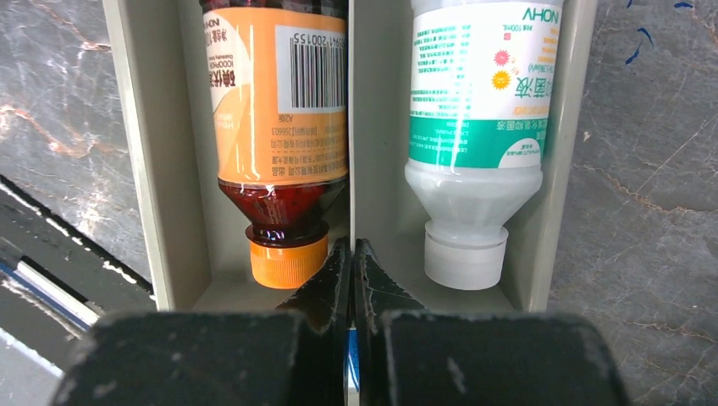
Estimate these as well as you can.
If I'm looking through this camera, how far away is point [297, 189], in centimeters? 11.4 centimeters
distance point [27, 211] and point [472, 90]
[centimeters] 27.9 centimeters
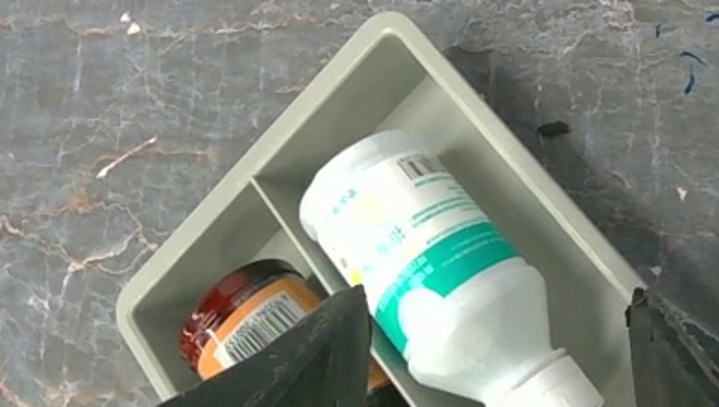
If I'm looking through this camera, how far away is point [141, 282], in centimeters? 28.4 centimeters
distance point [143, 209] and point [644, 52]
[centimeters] 20.4 centimeters
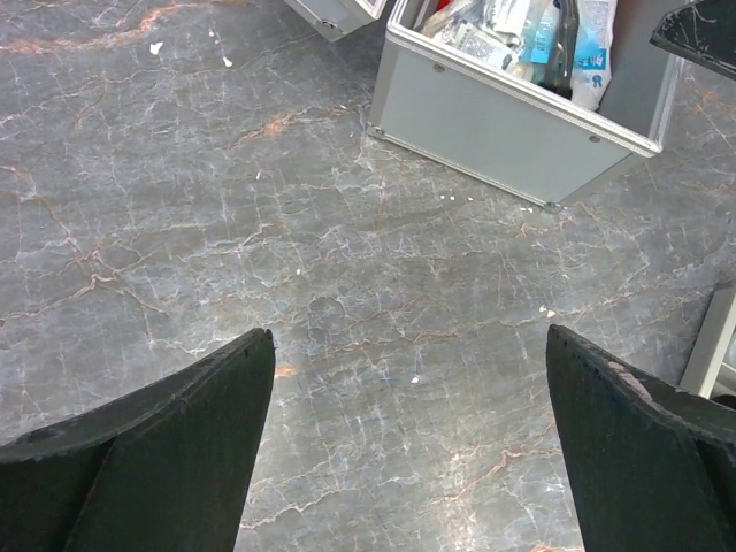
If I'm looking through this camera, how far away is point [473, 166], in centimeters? 34.7 centimeters
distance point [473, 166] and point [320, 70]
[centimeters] 13.1 centimeters
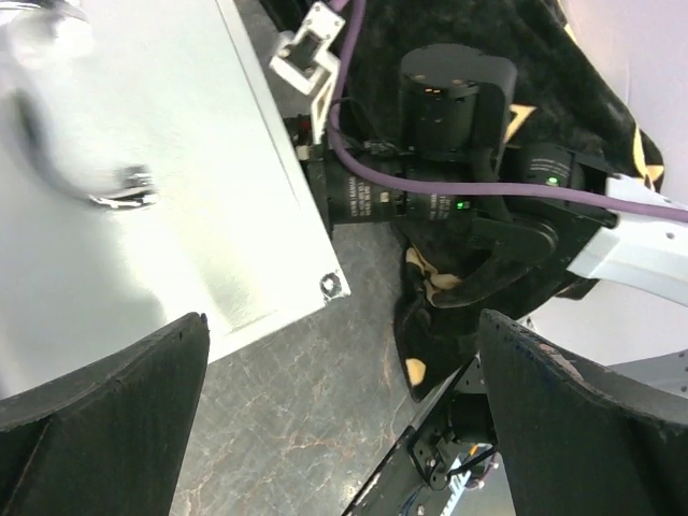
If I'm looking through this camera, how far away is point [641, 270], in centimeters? 30.5 centimeters
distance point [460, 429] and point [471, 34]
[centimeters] 46.8 centimeters
